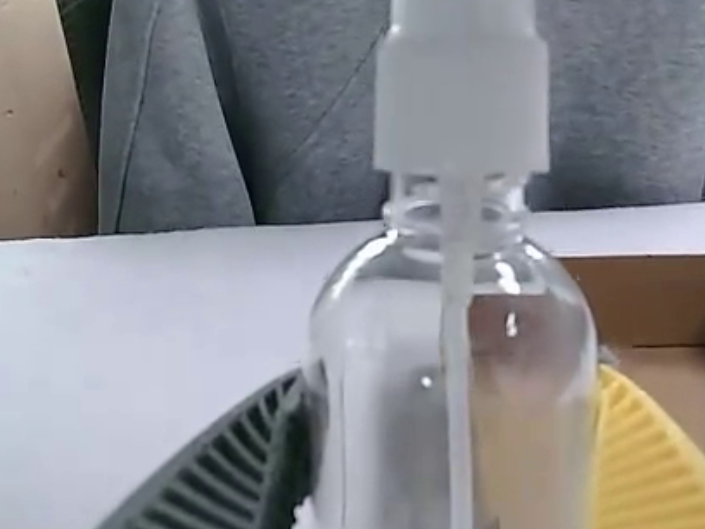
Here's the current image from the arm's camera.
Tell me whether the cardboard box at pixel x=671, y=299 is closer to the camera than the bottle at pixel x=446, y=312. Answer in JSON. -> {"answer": false}
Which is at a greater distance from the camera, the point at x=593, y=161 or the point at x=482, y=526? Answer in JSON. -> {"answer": "point at x=593, y=161"}
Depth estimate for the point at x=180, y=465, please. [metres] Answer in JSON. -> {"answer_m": 0.10}
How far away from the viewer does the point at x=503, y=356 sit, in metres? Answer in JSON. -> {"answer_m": 0.10}
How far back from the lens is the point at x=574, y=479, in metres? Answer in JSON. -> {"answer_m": 0.10}
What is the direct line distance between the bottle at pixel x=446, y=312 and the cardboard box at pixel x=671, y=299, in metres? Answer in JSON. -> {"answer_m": 0.29}
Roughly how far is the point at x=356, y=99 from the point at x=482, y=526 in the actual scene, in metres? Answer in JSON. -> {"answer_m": 0.42}
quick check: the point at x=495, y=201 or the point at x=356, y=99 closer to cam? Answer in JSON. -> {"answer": "point at x=495, y=201"}
